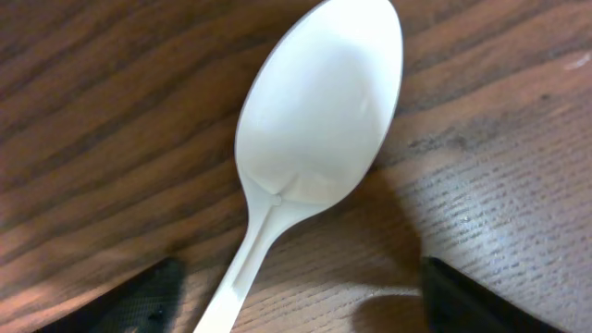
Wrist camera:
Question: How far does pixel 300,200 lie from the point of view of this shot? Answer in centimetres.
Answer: approx. 9.0cm

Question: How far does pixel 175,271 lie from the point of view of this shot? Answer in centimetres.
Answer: approx. 9.3cm

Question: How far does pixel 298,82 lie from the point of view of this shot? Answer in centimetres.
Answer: approx. 7.7cm

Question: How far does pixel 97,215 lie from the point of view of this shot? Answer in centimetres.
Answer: approx. 9.0cm

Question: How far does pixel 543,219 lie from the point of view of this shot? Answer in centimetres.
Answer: approx. 9.5cm

